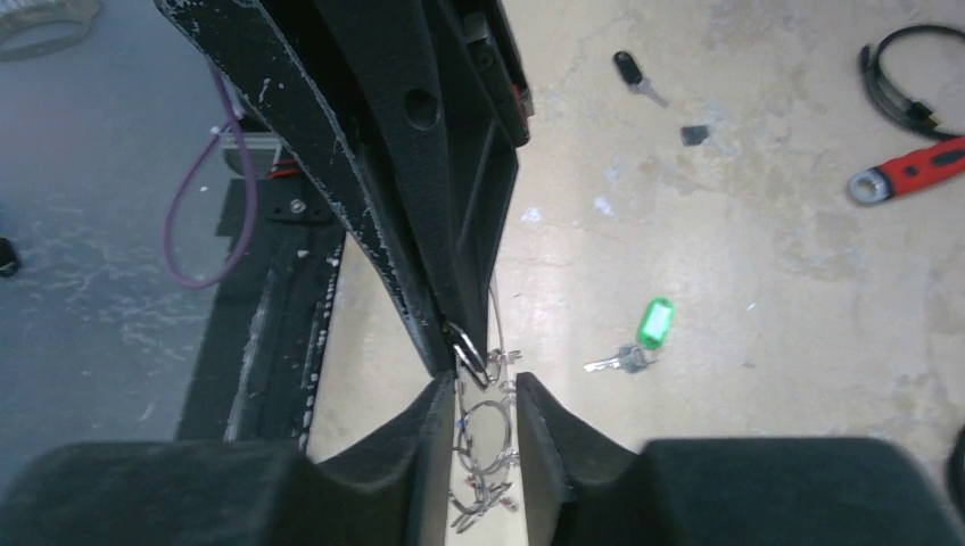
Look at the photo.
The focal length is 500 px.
Input: To withdraw sideways from the silver key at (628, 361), should the gripper move to the left or to the right?
Output: left
Input: Would a 20cm forward shift leave the gripper's fingertips short of the silver key?
Output: no
Input: Would going 30cm forward take the gripper's fingertips beyond the green tag?
Output: yes
Input: If we want the gripper farther from the green tag, do we nudge it right or left?
Output: left
